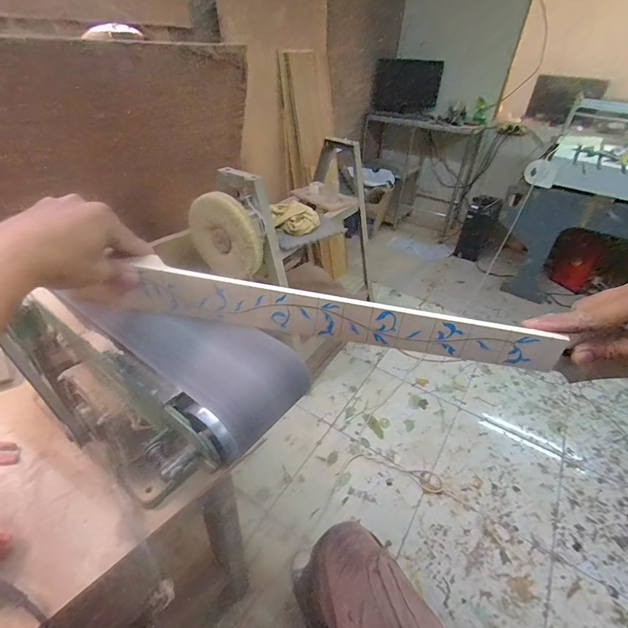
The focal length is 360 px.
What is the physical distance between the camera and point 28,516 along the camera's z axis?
0.467 meters

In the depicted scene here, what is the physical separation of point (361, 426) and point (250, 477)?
0.465m

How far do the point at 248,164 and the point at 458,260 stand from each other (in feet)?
4.998

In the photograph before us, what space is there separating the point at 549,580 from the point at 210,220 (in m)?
1.418

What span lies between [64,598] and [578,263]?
7.947 ft

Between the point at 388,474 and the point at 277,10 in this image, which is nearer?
the point at 388,474

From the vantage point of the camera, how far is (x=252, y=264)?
40.06 inches

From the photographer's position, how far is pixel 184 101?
1.100 m

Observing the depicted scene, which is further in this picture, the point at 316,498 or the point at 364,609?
the point at 316,498

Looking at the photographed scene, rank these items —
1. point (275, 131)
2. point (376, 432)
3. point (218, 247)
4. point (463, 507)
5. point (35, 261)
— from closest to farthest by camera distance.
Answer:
point (35, 261)
point (218, 247)
point (463, 507)
point (376, 432)
point (275, 131)

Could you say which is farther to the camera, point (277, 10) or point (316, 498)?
point (277, 10)

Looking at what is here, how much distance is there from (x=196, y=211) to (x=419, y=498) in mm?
1166

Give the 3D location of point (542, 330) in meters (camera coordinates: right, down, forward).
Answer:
(0.210, 0.015, 0.330)

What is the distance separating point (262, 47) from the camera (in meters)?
1.539

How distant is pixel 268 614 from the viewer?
0.958 meters

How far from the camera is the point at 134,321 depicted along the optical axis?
384mm

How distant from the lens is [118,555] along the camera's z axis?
17.60 inches

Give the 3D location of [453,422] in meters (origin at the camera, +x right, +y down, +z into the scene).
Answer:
(0.563, 0.437, 1.456)

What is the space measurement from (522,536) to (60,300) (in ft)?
4.554

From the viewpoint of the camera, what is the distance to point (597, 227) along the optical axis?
1738 mm

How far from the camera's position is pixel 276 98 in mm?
1677

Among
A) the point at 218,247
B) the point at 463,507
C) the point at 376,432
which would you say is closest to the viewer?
the point at 218,247

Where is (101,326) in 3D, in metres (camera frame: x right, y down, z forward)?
(-0.222, 0.013, 0.376)
